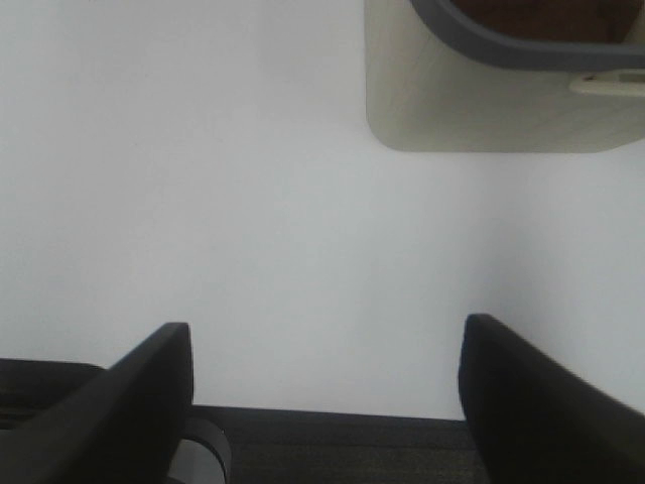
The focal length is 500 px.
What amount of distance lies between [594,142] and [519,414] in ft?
1.069

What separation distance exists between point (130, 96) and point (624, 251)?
1.362 ft

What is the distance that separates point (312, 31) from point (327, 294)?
8.52 inches

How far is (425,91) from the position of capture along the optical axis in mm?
268

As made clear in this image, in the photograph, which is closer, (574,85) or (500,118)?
(574,85)

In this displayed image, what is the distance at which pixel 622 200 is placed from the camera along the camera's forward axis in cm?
41.8

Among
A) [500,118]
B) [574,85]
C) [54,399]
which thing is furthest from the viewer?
[54,399]

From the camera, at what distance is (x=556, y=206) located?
0.414 meters

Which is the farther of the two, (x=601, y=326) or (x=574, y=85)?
(x=601, y=326)

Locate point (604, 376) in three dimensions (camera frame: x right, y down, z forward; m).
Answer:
(0.220, 0.119, 0.398)

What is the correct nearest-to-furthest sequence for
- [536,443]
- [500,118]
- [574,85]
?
[536,443] < [574,85] < [500,118]

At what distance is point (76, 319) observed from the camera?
377 mm

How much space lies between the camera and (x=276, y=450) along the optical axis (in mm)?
376

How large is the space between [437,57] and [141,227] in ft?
0.853

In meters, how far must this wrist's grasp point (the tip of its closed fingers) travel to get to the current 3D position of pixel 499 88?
0.177

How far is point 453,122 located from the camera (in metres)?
0.308

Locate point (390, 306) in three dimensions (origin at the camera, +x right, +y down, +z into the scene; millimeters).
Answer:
(53, 64, 394)

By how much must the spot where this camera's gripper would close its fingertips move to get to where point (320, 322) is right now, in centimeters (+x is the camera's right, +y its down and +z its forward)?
(-0.2, 4.4, 26.9)

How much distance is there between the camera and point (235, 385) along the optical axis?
0.379 m

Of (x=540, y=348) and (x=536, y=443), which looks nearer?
(x=536, y=443)

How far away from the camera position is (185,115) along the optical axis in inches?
15.86

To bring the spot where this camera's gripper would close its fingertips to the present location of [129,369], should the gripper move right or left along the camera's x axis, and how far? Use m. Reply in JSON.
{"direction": "left", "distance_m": 0.035}

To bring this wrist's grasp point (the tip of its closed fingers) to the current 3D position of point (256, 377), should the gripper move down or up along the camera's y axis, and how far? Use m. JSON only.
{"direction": "down", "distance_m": 0.084}

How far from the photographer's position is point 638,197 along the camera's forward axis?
1.376ft

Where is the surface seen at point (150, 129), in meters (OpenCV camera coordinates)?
(-0.136, -0.075, 0.400)

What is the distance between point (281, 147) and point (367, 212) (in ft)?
0.283

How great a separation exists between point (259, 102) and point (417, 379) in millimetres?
251
